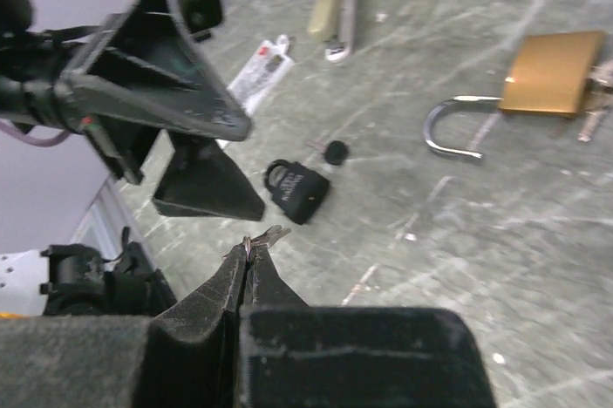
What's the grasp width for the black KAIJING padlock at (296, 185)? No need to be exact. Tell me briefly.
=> About 5 centimeters.
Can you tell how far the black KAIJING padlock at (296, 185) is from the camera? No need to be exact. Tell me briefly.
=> Around 40 centimeters.
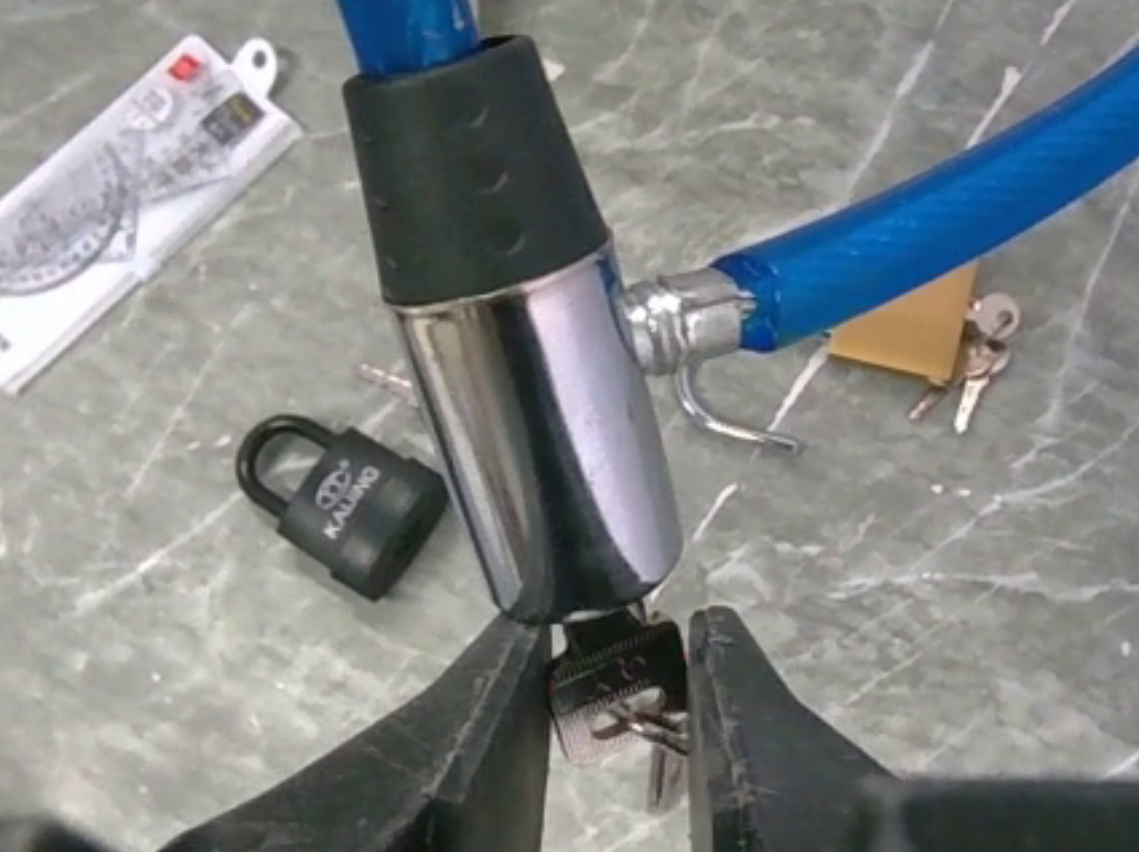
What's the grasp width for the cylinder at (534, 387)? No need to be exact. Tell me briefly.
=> About 2 centimeters.
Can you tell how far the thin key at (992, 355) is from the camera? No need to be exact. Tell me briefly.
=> Around 48 centimeters.
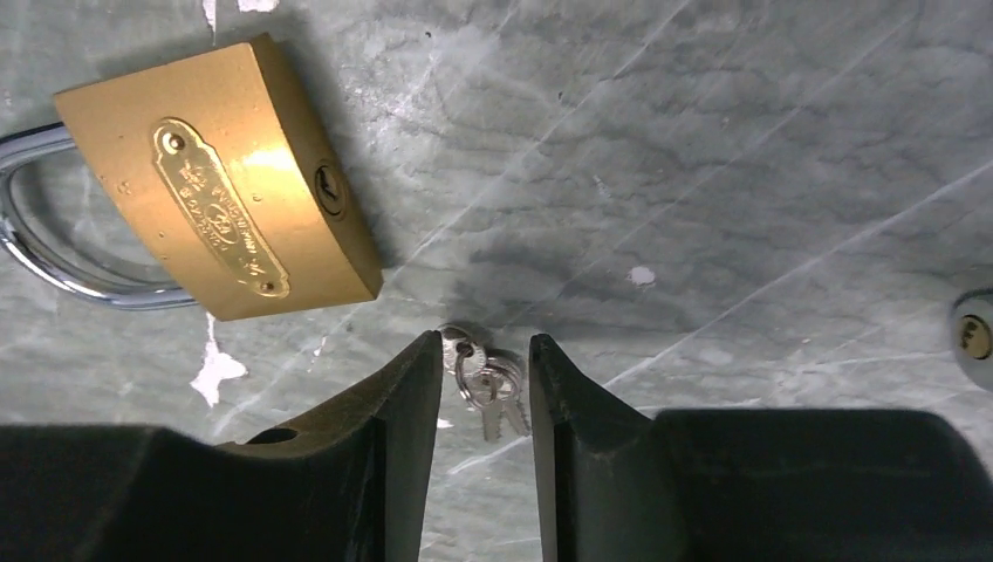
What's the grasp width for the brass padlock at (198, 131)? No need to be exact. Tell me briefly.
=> About 5 centimeters.
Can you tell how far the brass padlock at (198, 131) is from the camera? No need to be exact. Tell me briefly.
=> Around 11 centimeters.
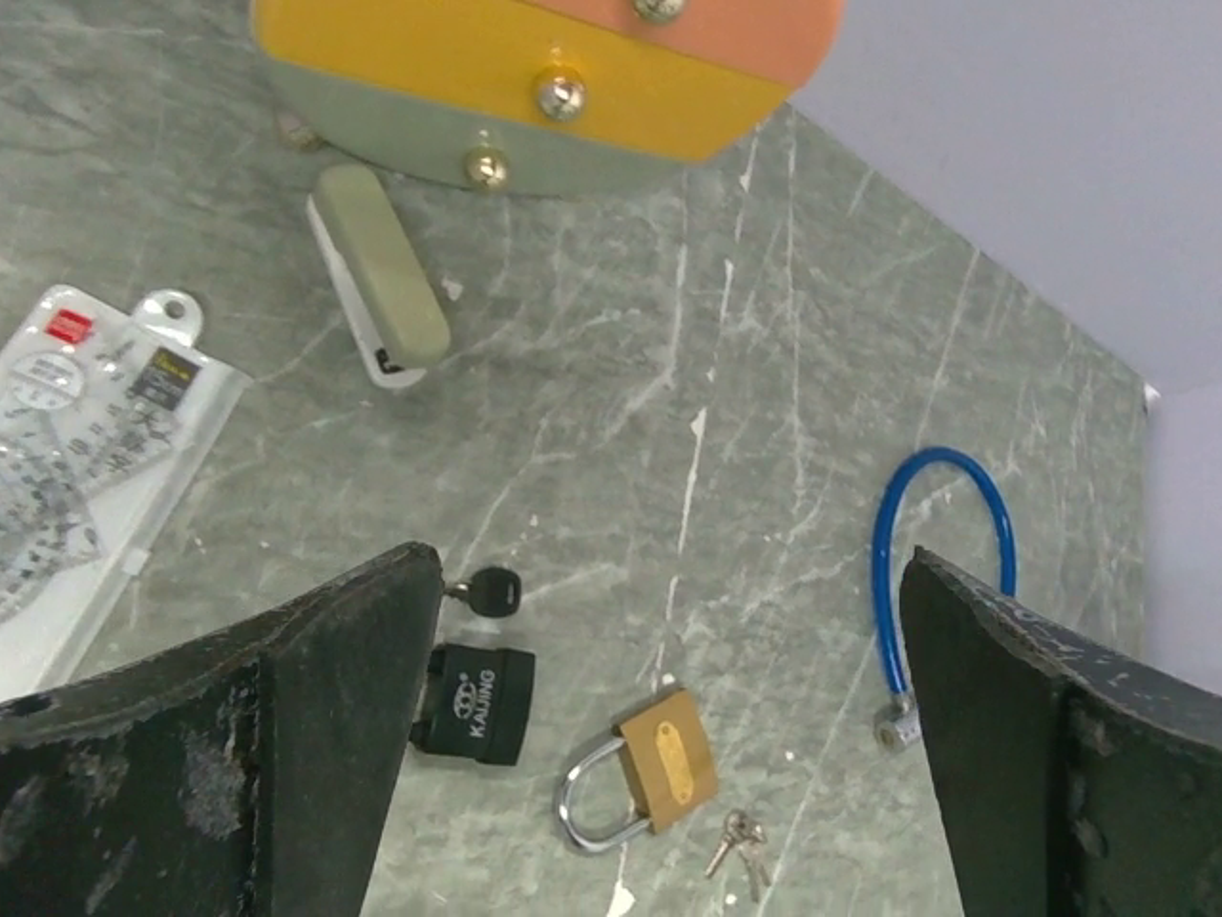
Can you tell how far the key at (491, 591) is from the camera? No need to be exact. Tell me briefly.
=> Around 44 centimeters.
